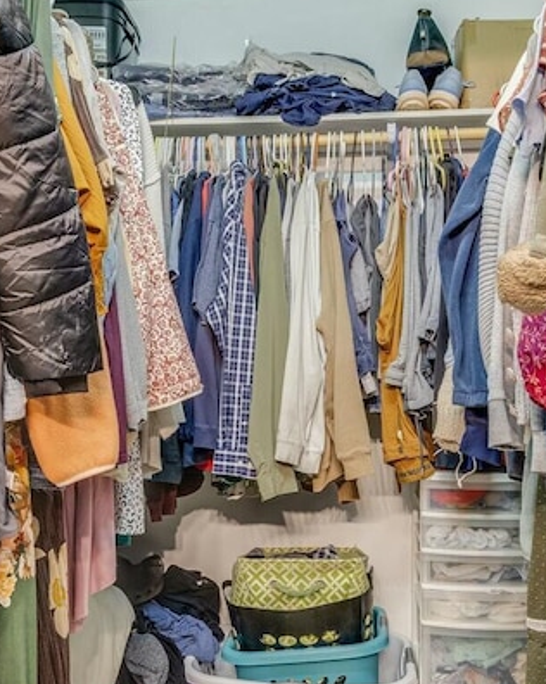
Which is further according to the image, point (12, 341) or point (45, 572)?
point (45, 572)

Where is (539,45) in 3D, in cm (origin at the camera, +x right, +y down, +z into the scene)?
(39, -43, 99)

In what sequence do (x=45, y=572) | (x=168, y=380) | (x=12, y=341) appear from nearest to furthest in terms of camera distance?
(x=12, y=341) → (x=45, y=572) → (x=168, y=380)

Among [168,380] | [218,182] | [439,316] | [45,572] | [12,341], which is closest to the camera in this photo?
[12,341]

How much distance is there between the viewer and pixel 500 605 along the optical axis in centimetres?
171

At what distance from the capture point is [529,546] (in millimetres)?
1064

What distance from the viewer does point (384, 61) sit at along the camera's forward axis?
229 centimetres

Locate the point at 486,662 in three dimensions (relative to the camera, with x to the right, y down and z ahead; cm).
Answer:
(58, 88, 170)

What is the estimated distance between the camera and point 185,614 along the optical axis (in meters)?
2.01

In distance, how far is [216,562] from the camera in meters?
2.25

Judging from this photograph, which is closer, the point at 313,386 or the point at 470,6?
the point at 313,386

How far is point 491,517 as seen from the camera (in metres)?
1.76

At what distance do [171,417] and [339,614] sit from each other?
2.48 ft

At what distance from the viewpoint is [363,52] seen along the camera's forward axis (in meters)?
2.30

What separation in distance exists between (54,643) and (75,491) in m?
0.25

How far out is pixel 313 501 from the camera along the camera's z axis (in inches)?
87.0

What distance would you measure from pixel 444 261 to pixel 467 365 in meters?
0.28

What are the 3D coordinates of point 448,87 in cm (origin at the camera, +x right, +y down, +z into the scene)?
(51, -72, 194)

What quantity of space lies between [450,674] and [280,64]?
73.0 inches

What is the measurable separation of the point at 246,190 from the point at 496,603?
1327mm

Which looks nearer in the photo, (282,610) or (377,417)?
(282,610)

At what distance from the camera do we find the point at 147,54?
7.94 feet

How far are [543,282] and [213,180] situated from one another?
1.44 meters
